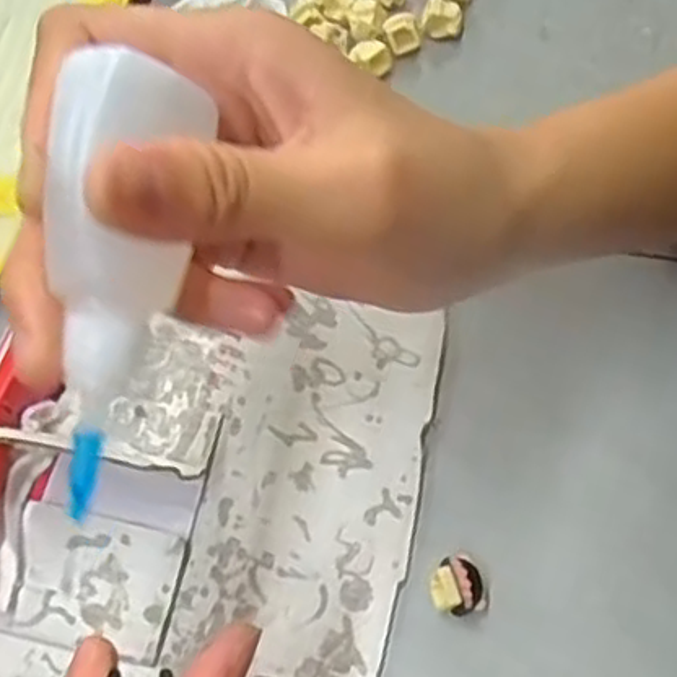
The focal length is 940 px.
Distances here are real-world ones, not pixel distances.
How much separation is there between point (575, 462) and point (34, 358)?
17.6 cm

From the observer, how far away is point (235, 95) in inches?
8.08

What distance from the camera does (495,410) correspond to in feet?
0.991

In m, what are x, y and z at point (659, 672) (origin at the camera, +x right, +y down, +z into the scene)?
(0.092, 0.095, 0.270)

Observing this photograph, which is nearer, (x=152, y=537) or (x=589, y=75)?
(x=152, y=537)

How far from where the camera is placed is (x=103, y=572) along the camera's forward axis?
0.928 feet

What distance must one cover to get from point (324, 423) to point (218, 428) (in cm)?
3.4

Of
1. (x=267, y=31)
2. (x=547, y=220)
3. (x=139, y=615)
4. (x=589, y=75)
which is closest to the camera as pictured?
(x=267, y=31)

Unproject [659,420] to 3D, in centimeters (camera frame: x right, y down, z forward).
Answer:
(10.3, 2.6, 30.0)

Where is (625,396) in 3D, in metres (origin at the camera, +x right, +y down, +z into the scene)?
(0.093, 0.019, 0.304)

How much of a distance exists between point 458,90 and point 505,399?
0.130 metres

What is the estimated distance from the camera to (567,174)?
0.762 feet

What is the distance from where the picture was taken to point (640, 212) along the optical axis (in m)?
0.264

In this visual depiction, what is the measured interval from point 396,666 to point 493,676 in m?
0.028

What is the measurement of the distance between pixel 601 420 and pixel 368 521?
0.081 meters

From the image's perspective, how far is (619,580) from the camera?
0.278 metres

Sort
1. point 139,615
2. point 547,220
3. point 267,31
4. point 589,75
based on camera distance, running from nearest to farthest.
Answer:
point 267,31, point 547,220, point 139,615, point 589,75

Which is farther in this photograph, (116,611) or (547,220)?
(116,611)

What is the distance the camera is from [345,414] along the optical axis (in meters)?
0.302

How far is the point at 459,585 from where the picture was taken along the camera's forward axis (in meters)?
0.269

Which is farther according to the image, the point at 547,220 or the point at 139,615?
the point at 139,615

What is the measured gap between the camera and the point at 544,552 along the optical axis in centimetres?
28.2

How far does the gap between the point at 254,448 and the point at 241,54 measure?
0.138m
